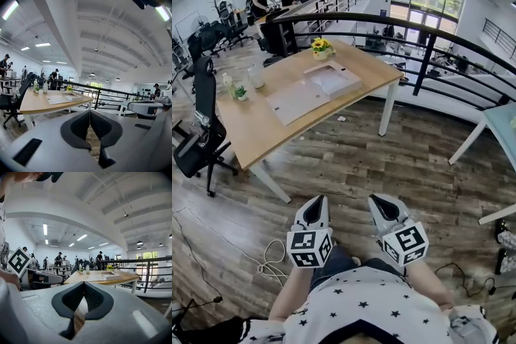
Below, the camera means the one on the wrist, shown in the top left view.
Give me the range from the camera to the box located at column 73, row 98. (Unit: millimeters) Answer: Around 734 millimeters.
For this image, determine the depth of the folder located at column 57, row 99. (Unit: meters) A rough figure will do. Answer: Around 0.65 meters.
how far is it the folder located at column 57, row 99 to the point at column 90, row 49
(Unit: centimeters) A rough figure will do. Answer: Around 421 centimeters.
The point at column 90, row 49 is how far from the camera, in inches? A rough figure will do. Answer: Around 136 inches.
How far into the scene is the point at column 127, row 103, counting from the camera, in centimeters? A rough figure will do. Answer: Around 107 centimeters.
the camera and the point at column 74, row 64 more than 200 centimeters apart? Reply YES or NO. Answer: YES.
